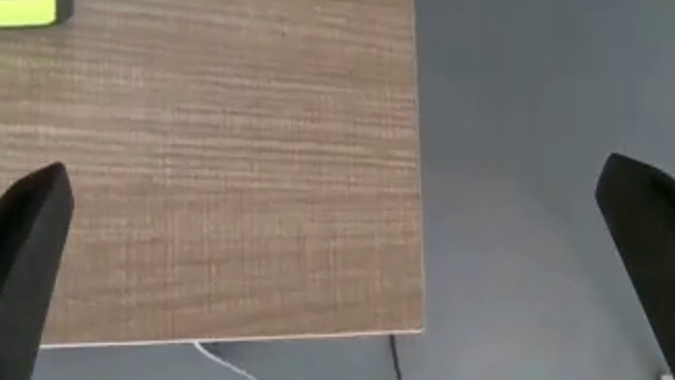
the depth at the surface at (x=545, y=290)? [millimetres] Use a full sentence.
The estimated depth of the surface at (x=545, y=290) from the camera is 1228 millimetres.
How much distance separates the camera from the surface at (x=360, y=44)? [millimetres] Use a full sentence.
Along the camera's viewing axis, the surface at (x=360, y=44) is 285 millimetres out.
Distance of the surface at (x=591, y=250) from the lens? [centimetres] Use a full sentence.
The surface at (x=591, y=250) is at a depth of 128.0 centimetres.
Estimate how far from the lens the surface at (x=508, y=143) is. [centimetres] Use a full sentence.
The surface at (x=508, y=143) lies at roughly 125.6 centimetres from the camera.
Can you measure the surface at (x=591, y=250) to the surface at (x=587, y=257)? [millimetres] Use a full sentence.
From the surface at (x=591, y=250) to the surface at (x=587, y=257) it is 15 millimetres.
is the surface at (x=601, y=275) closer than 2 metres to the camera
yes
